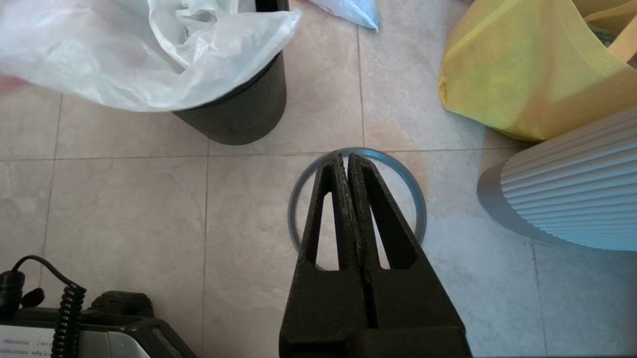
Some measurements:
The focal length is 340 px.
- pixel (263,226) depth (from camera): 644 millimetres
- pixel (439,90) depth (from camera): 662 millimetres
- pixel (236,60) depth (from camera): 371 millimetres
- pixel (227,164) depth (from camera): 665 millimetres
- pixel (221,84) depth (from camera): 378 millimetres
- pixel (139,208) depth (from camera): 650 millimetres
